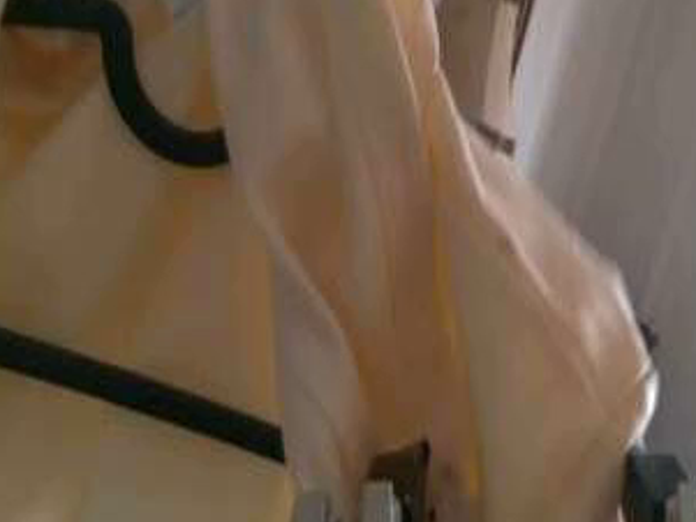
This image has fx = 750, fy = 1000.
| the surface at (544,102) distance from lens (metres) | 3.0 |
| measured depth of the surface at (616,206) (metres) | 3.4 |
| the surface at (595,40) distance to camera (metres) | 3.2 |
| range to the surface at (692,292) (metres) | 3.1 |
